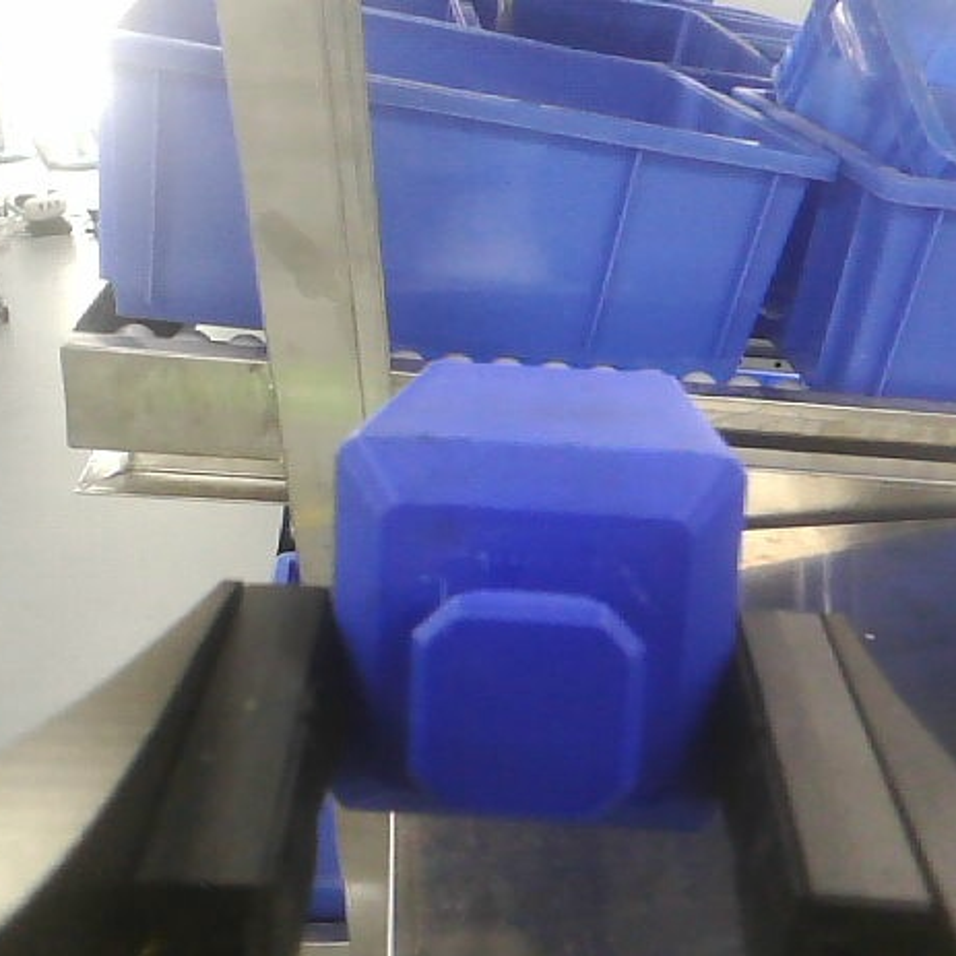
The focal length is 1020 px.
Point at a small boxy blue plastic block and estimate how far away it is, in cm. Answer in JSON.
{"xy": [542, 517], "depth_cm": 9.2}
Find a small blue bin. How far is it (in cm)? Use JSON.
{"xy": [676, 36], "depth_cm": 126.7}
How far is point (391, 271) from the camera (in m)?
0.65
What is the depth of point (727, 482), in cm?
9.6
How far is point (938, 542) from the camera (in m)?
0.68
